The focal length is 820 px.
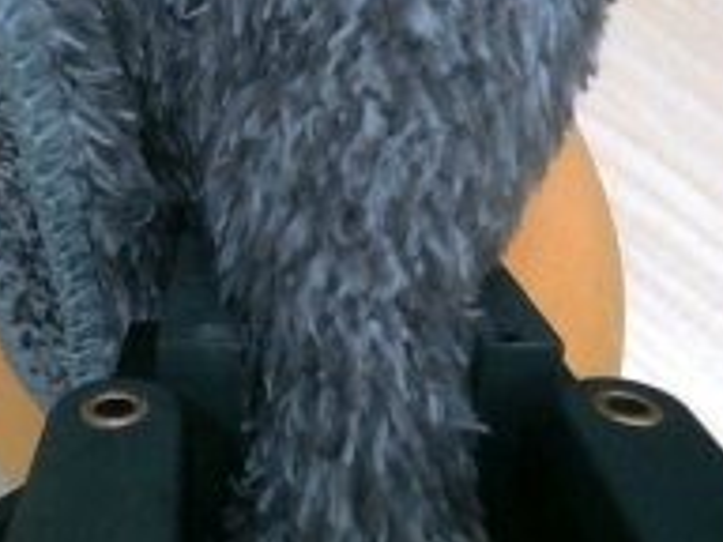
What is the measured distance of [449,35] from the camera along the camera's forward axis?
0.234ft

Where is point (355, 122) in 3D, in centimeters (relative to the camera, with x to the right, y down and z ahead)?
(-0.1, -1.3, 7.2)

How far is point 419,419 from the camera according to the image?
7.2cm

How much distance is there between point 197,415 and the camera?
0.243 feet

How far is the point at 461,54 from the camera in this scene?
7.2 cm

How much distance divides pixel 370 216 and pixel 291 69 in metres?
0.016

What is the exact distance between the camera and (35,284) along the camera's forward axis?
0.084m

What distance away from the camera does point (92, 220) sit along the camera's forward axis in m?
0.082

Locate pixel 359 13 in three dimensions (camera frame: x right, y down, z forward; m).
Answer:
(0.000, -0.023, 0.072)

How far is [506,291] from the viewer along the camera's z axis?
8.5 cm

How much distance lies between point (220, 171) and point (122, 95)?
0.56 inches

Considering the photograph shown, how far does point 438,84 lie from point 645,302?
18.4cm

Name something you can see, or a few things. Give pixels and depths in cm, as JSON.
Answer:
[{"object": "grey fuzzy cover", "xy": [344, 20], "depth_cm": 7.2}]

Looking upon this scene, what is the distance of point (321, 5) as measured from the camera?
7.3 cm

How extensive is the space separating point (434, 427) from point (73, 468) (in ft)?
0.099
